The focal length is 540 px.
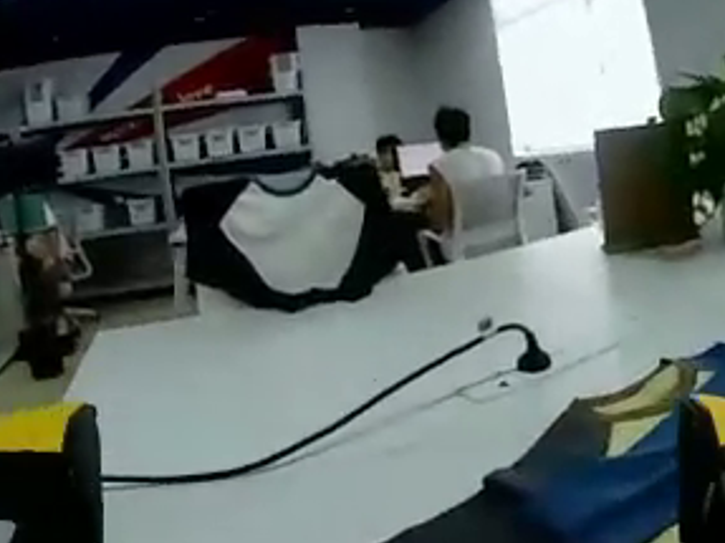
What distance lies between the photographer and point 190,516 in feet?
1.21

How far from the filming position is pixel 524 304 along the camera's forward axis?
2.595ft

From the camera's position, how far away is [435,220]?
9.395 ft

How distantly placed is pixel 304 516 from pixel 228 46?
5.42 m

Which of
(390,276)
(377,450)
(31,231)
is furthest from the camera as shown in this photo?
(31,231)

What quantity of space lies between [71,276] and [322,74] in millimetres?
3131

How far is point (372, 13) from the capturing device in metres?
5.24

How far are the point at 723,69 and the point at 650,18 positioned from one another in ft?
2.02

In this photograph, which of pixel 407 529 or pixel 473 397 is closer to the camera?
pixel 407 529

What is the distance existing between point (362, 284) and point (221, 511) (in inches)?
27.16

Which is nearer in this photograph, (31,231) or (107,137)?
(31,231)

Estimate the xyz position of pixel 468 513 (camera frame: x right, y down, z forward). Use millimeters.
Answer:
(69, 171, 337)

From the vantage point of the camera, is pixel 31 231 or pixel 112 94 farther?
pixel 112 94

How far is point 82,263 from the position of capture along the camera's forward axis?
4014 mm

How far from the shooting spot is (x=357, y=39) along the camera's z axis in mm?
5232

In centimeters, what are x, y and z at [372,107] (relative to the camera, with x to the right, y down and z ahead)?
(9.8, -169.2, 529.6)

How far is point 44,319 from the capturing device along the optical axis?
134.61 inches

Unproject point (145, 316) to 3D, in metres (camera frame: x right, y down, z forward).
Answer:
(-1.817, 0.435, 4.200)

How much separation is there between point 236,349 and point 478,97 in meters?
4.46

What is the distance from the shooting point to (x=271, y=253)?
3.539 feet

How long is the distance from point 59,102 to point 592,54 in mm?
4872

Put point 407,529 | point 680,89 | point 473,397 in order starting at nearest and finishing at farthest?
point 407,529 → point 473,397 → point 680,89

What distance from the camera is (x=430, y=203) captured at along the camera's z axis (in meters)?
2.90
